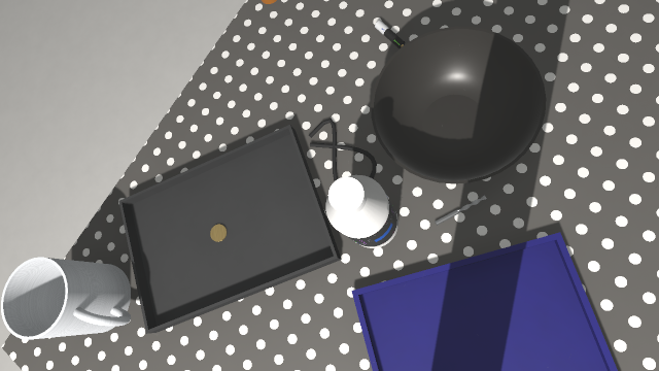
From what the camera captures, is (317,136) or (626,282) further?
(317,136)

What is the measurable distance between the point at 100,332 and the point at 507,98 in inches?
21.43

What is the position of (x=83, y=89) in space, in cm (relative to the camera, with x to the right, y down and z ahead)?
(-98.3, -38.5, 182.6)

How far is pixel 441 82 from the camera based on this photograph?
1.709 ft

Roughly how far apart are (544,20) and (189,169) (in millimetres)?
451

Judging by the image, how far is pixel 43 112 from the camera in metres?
1.847

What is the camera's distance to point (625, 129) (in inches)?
18.53

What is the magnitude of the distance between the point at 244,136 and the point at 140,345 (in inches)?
11.07

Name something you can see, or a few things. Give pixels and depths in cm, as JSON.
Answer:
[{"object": "mug", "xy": [44, 298], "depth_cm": 53.7}, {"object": "bowl", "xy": [458, 105], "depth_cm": 51.5}, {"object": "tray", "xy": [486, 315], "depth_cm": 45.8}, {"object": "coin", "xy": [218, 233], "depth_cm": 54.8}, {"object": "bottle", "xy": [361, 211], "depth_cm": 38.6}]

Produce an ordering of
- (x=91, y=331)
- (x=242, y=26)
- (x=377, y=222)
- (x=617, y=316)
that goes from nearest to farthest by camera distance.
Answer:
1. (x=377, y=222)
2. (x=617, y=316)
3. (x=91, y=331)
4. (x=242, y=26)

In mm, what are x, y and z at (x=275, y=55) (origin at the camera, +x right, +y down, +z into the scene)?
(-70, -170, 595)

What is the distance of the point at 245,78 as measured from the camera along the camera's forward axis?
59.7 centimetres

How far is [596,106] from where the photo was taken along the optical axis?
48.3 centimetres

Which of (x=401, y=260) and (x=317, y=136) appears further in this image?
(x=317, y=136)

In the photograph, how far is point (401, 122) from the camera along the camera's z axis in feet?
1.687

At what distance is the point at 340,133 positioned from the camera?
21.51 inches

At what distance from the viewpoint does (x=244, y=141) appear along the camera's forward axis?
0.575m

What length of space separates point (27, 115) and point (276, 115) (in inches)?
69.04
